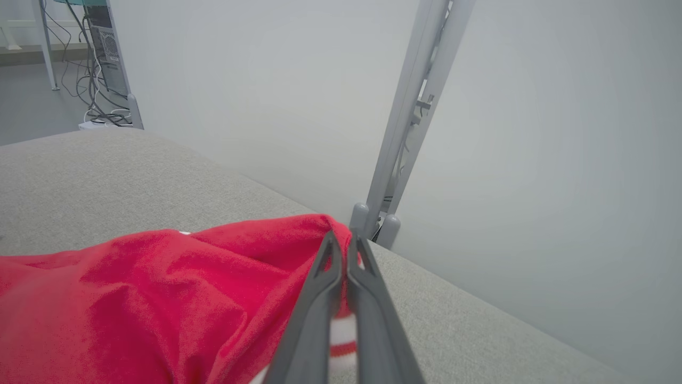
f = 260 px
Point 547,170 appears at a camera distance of 41.5cm.
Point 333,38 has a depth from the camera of 49.4cm.
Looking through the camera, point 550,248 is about 47.1cm away.
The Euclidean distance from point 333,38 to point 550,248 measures 56.3cm.
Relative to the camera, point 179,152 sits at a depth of 44.1cm.
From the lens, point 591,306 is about 46.9cm away.
